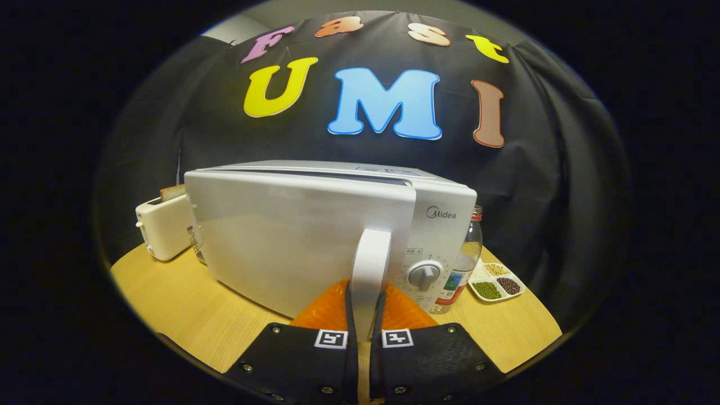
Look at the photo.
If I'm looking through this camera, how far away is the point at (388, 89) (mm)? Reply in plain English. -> That's 461 millimeters.
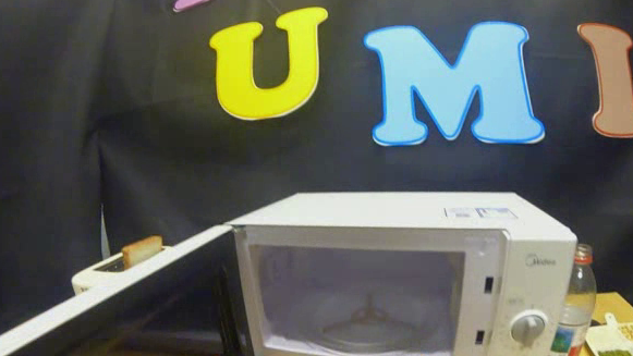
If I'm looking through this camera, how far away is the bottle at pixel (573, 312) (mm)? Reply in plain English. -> That's 295 millimeters.
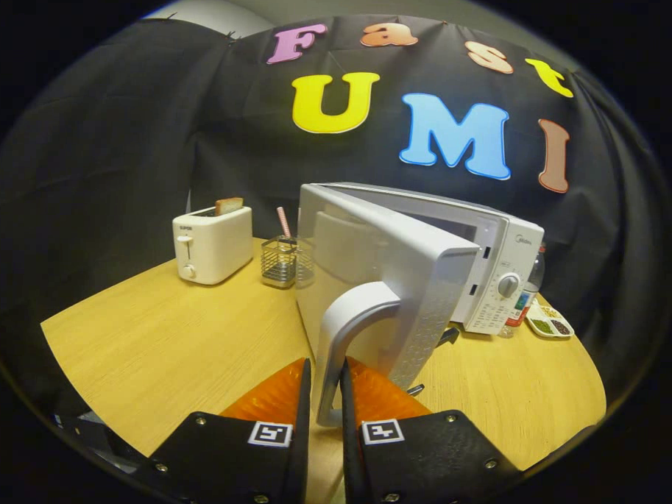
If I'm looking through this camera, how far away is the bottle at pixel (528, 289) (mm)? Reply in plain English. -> That's 326 millimeters.
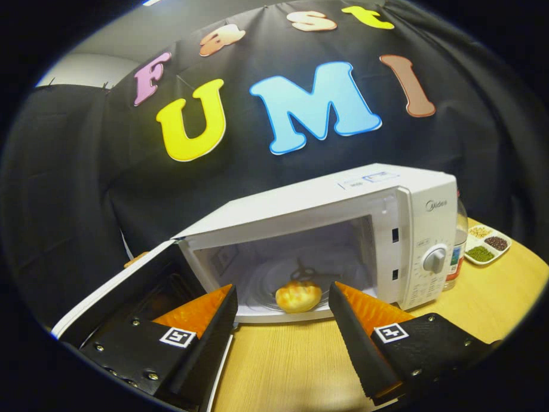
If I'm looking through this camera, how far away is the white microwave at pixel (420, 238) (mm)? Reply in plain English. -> That's 176 millimeters.
